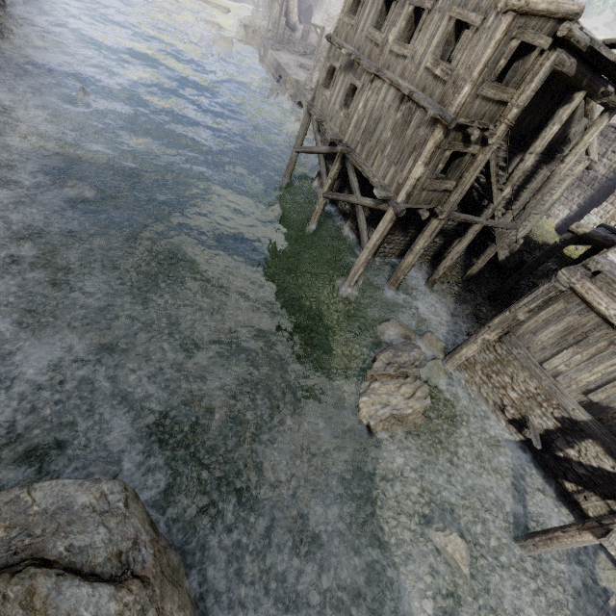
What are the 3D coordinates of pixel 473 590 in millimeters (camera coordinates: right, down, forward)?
(3953, 6764, 7375)

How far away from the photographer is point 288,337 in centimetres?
1120

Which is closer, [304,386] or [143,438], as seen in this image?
[143,438]

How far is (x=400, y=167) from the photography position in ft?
35.1

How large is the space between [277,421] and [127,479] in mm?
3798

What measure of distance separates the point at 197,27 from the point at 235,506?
59.3 metres

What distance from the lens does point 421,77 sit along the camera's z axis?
9.84m

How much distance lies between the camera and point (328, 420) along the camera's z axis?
9.40 meters

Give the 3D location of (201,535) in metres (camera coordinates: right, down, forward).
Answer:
(-2.28, 4.88, 6.61)

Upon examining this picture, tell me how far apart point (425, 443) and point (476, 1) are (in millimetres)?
12516

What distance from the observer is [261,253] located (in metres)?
14.2

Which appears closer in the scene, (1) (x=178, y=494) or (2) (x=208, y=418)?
(1) (x=178, y=494)

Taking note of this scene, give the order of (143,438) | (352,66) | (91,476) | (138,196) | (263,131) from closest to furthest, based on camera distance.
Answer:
(91,476) < (143,438) < (352,66) < (138,196) < (263,131)

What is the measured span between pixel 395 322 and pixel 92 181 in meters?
14.6

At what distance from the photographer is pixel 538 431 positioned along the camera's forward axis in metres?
9.59

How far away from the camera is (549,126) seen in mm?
10508

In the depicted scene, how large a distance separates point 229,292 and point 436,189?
843 cm

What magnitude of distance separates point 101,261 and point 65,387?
4955 mm

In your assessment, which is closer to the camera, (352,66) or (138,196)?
(352,66)

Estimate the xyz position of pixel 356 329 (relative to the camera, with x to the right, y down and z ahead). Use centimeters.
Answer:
(196, 87, 1241)

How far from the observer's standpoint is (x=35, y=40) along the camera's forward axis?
21172mm

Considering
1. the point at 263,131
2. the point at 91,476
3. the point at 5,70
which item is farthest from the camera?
the point at 263,131

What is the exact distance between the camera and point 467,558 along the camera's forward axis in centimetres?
745
